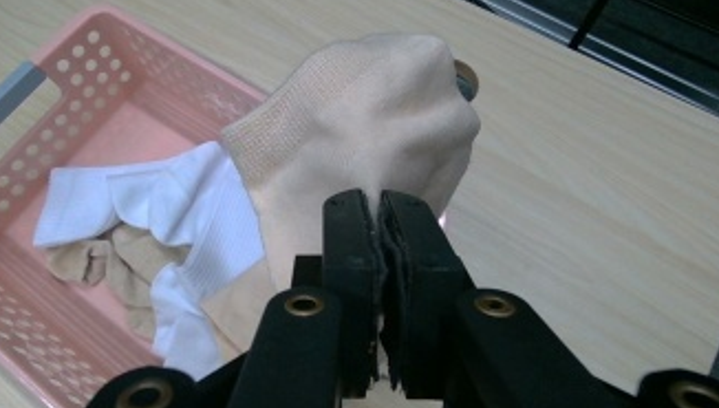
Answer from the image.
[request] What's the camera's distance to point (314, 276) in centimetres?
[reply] I'd say 9 cm.
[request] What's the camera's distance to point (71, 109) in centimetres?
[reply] I'd say 35 cm.
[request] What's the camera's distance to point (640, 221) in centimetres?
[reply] I'd say 36 cm.
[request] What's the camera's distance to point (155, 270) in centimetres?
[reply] I'd say 32 cm.
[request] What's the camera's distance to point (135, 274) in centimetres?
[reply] I'd say 33 cm.
